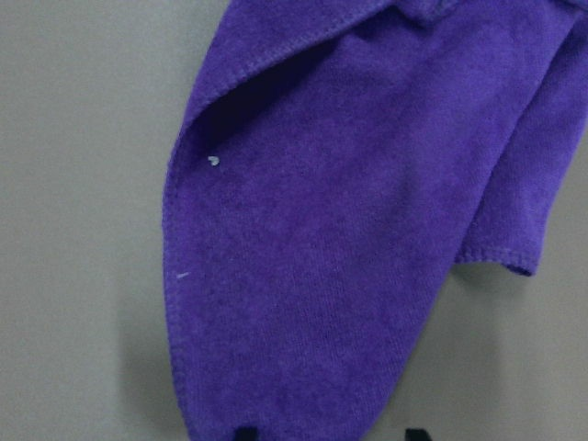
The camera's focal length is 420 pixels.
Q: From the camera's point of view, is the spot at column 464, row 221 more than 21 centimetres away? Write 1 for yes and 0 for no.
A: 0
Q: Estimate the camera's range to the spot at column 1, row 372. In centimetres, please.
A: Roughly 15.2 centimetres.
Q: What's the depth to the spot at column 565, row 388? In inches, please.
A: Roughly 6.8 inches.
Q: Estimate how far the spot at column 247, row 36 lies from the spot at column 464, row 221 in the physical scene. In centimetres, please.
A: Roughly 10.8 centimetres.
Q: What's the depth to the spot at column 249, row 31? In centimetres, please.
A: Roughly 15.8 centimetres.
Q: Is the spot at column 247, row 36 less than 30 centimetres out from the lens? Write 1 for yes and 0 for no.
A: 1
